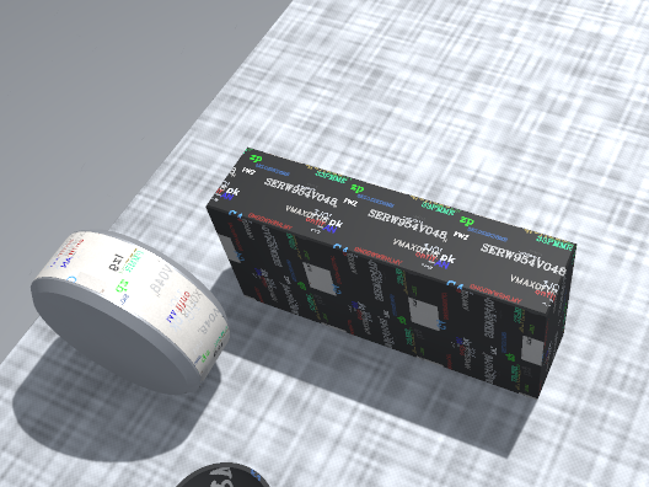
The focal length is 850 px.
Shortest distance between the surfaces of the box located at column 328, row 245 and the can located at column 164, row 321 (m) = 0.030
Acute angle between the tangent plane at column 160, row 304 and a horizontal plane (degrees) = 45
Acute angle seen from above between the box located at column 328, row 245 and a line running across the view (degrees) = 27
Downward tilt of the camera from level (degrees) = 52
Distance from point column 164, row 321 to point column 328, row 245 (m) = 0.075
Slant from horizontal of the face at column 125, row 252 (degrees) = 12
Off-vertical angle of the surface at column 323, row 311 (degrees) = 0
